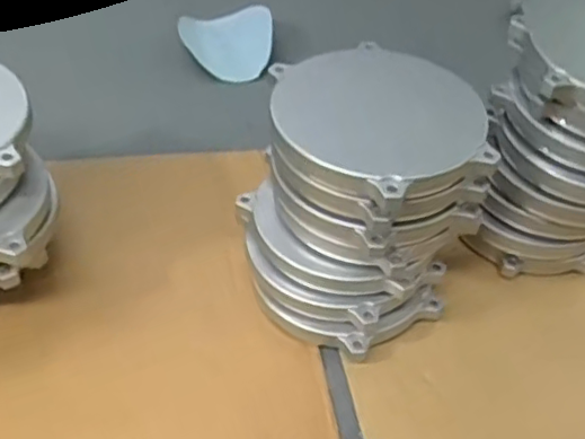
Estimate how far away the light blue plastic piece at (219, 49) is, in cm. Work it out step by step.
Opposite edges: (177, 34), (273, 34)
Real size ≈ 9.6 cm
Size in the image = 273 - 177 = 96 px
Focal length ≈ 680 px
Depth = focal length · real size / size in the image = 680 · 9.6 / 96 = 68.0 cm
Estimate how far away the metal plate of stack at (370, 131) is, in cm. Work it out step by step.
Opposite edges: (272, 120), (488, 120)
Real size ≈ 13.3 cm
Size in the image = 488 - 272 = 216 px
Depth = focal length · real size / size in the image = 680 · 13.3 / 216 = 41.9 cm
